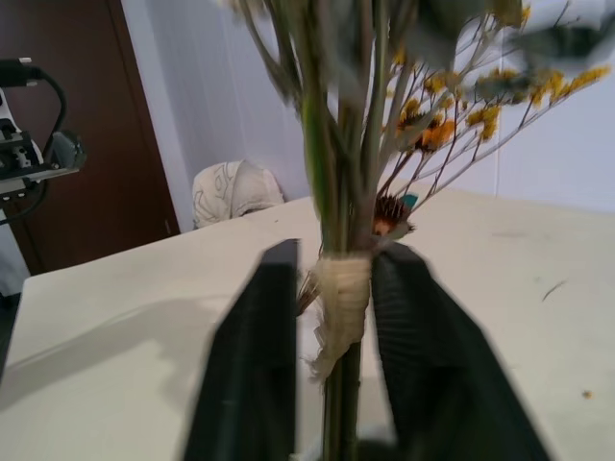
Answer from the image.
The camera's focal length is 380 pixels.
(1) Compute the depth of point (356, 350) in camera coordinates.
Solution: 9.8 centimetres
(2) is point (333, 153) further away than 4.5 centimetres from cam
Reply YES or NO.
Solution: YES
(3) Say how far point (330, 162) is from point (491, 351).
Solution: 4.9 centimetres
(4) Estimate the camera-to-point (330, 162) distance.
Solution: 8.6 centimetres
